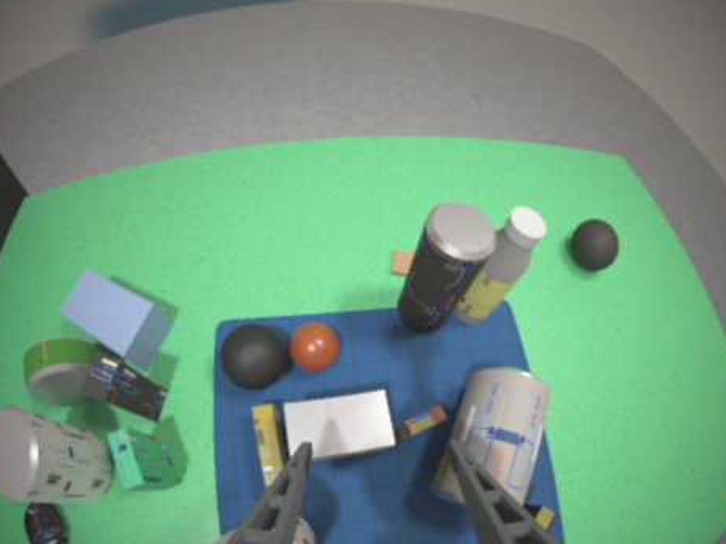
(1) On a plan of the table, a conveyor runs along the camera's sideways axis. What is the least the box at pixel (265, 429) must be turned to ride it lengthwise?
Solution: 77 deg
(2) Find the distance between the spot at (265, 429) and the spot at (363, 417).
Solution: 81 millimeters
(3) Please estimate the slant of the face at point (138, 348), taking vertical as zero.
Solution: 1 deg
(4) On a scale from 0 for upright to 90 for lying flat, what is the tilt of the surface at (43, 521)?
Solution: 89 deg
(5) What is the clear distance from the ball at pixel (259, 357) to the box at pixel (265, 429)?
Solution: 15 millimeters
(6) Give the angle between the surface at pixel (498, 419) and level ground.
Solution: 26 deg
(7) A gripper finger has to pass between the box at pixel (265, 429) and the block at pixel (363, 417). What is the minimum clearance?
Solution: 11 millimeters
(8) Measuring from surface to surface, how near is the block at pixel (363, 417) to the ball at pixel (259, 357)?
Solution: 29 millimeters
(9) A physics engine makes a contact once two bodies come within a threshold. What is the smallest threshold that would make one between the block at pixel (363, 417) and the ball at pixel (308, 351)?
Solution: 34 millimeters
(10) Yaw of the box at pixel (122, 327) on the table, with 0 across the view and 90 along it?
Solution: 19 deg
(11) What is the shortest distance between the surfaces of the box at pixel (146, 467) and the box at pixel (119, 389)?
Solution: 16 millimeters
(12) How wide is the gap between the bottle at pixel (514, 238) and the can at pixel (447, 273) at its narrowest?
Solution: 6 millimeters
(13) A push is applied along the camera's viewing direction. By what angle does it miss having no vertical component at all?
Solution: 57 deg
